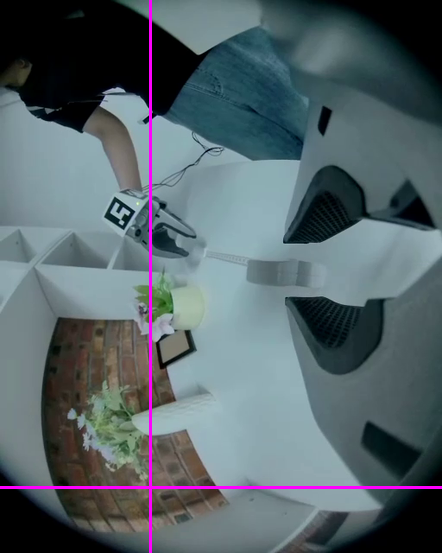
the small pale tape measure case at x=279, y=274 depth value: 16cm
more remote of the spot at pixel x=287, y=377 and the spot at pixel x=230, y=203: the spot at pixel x=230, y=203
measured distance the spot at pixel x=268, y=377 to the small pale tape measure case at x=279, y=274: 15cm
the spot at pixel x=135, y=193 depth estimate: 21cm
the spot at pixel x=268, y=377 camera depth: 16cm
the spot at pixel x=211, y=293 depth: 31cm
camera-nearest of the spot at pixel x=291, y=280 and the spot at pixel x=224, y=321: the spot at pixel x=291, y=280
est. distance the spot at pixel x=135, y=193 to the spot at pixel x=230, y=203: 20cm
